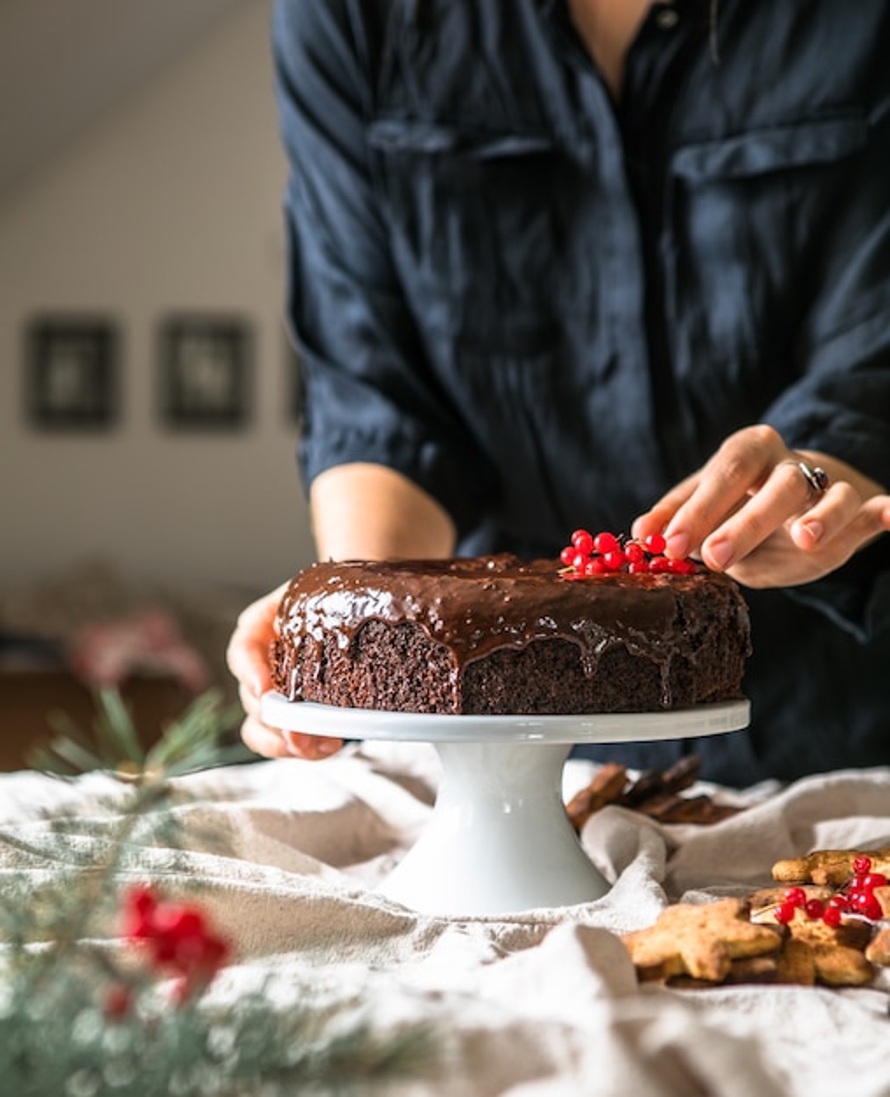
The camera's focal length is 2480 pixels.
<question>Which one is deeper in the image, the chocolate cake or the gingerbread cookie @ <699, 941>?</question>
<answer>For the gingerbread cookie @ <699, 941> versus the chocolate cake, the deeper object is the chocolate cake.</answer>
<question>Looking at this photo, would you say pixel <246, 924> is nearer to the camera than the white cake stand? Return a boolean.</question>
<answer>True</answer>
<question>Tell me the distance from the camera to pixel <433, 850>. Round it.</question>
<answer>In this image, the depth of pixel <433, 850> is roughly 1.3m.</answer>
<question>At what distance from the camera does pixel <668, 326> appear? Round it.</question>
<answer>The distance from the camera to pixel <668, 326> is 1.8m.</answer>
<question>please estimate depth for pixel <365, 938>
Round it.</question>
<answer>The z-distance from the camera to pixel <365, 938> is 1.2m.</answer>
